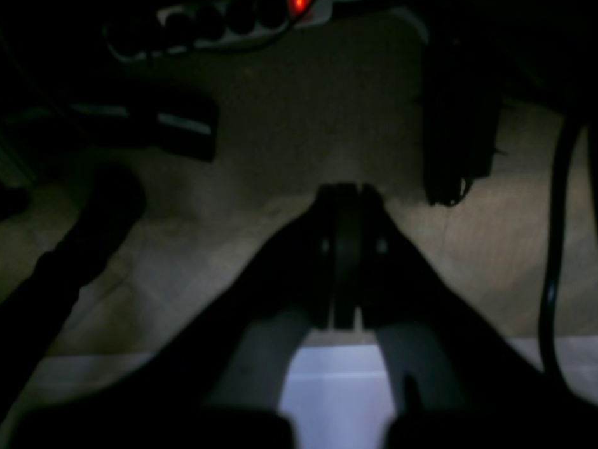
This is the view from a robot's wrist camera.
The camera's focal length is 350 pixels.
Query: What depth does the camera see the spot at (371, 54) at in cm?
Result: ~54.6 centimeters.
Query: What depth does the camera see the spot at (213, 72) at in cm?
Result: ~59.9 centimeters.
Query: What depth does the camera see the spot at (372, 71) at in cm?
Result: ~56.1 centimeters.
